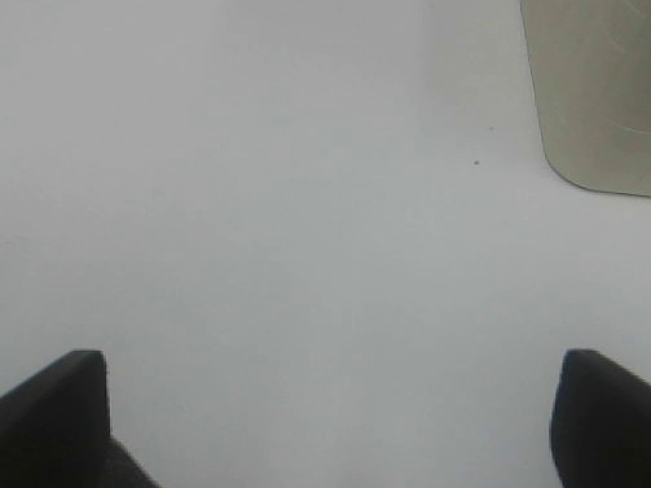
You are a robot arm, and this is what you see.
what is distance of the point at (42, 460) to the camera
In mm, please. 96 mm.
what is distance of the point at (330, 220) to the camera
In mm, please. 398 mm.
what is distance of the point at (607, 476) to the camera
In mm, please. 103 mm.
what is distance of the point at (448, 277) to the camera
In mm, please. 382 mm.
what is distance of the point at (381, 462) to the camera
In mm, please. 323 mm.
